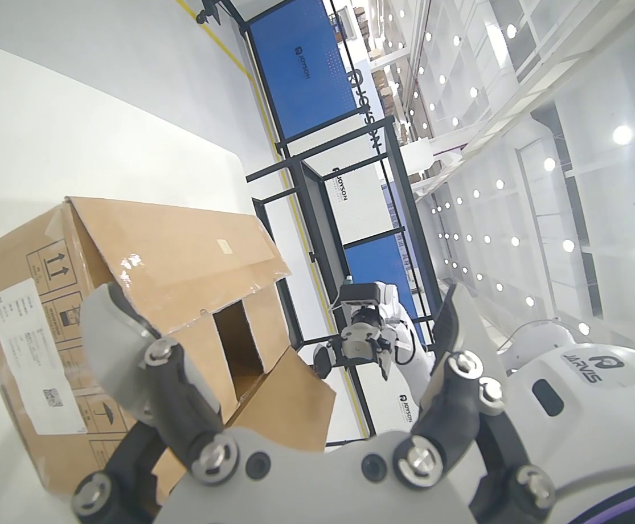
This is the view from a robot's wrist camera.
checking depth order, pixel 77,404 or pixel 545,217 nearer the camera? pixel 77,404
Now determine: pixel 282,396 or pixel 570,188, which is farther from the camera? pixel 570,188
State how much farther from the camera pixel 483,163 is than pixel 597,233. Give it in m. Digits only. 1.79
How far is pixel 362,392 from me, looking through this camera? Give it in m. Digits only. 3.27
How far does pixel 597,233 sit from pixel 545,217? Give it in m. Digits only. 0.90
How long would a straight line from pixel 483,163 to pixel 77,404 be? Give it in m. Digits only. 7.13
